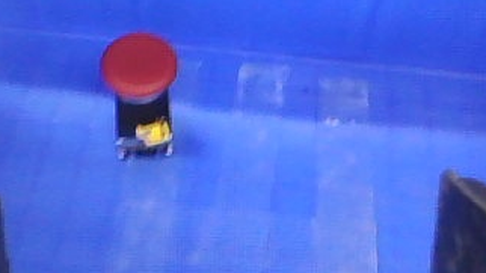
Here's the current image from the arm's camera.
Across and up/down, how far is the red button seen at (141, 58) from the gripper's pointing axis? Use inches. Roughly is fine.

Left: 1 in, down: 3 in.

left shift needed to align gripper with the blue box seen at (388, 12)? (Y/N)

N

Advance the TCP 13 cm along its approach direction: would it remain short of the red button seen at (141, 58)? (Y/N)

Y

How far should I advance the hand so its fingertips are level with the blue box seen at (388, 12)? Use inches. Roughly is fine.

Approximately 12 in.

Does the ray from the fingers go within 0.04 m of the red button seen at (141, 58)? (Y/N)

N

